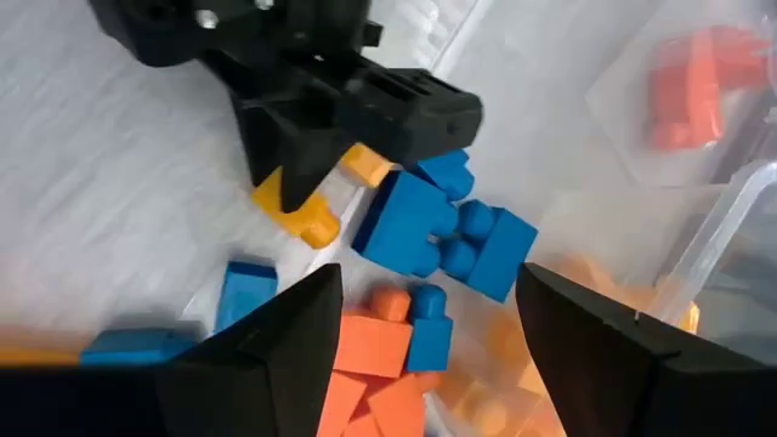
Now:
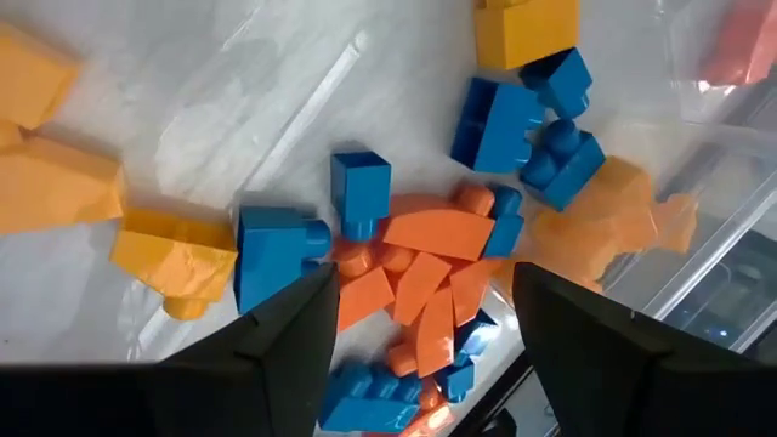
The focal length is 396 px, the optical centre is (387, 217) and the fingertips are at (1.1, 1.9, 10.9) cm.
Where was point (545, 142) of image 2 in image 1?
[460, 229]
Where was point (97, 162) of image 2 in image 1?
out of view
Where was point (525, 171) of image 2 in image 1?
[444, 264]
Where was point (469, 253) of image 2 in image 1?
[386, 368]
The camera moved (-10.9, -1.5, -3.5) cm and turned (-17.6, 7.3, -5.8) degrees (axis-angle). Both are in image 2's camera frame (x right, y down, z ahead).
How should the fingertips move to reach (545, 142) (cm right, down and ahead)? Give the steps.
Match in image 1: (460, 229)
Lens distortion: small
Corrected for the turn = (460, 229) rotated by (17.6, -7.3, 5.8) degrees = (415, 110)
Shift in x = 415 - 545 = -130 px
Pixels from centre = 415 - 387 = 28 px
Depth = (focal length × move right - pixels from centre × move ahead) / shift = (396 × (-10.9) - 28 × (-3.5)) / (-130) = (-4316.4 - (-98)) / (-130) = -4218.4 / (-130) = 32.4 cm
Right of the camera = (x - centre x) × depth / focal length = (545 - 387) × 32.4 / 396 = 12.9 cm
Down from the camera = (y - centre y) × depth / focal length = (142 - 217) × 32.4 / 396 = -6.1 cm
From the fingertips = (right, down, depth) - fingertips = (12.9, -6.1, 32.4) - (1.1, 1.9, 10.9) = (11.8, -8.0, 21.5) cm
If I closed now, would that point be between the fingertips? no
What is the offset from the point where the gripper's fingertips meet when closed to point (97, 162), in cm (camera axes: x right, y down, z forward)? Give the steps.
Match in image 1: out of view, so can't triangulate
Depth ≈ 20.5 cm
Right of the camera ≈ -15.2 cm
Down from the camera ≈ -2.9 cm
From the fingertips = (right, down, depth) - fingertips = (-15.2, -2.9, 20.5) - (1.1, 1.9, 10.9) = (-16.3, -4.8, 9.6) cm
If I closed now, would that point be between the fingertips? no
